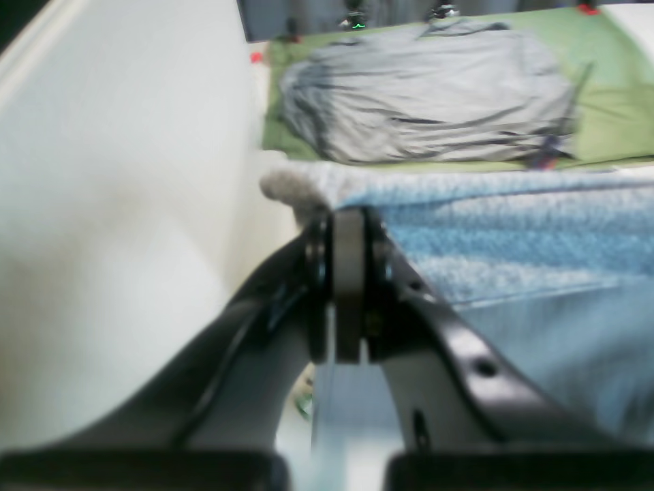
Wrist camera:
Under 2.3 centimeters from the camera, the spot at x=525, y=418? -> No
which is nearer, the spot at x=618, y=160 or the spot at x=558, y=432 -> The spot at x=558, y=432
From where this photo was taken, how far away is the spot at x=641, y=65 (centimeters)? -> About 71.9 centimeters
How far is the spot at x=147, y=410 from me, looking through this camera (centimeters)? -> About 5.7 centimeters
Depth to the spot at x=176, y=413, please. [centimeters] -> About 5.6 centimeters
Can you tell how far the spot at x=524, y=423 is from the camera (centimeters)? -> About 5.2 centimeters
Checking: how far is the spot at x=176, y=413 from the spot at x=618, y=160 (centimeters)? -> About 78.5 centimeters
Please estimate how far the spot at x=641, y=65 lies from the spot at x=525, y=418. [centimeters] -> About 98.3 centimeters
